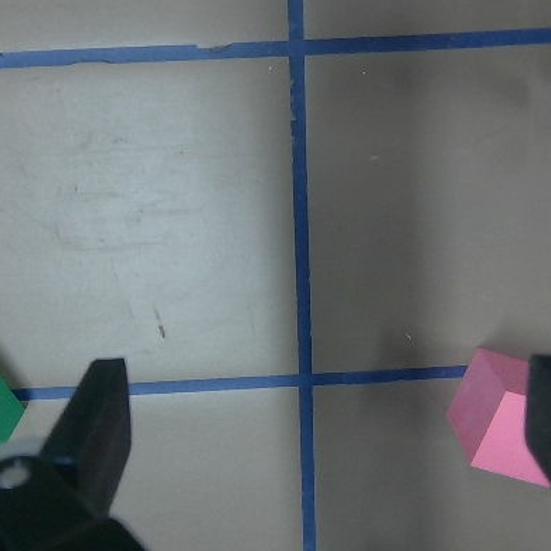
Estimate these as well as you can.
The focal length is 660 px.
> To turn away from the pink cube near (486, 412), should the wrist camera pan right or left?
left
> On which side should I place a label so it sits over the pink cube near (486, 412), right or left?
right
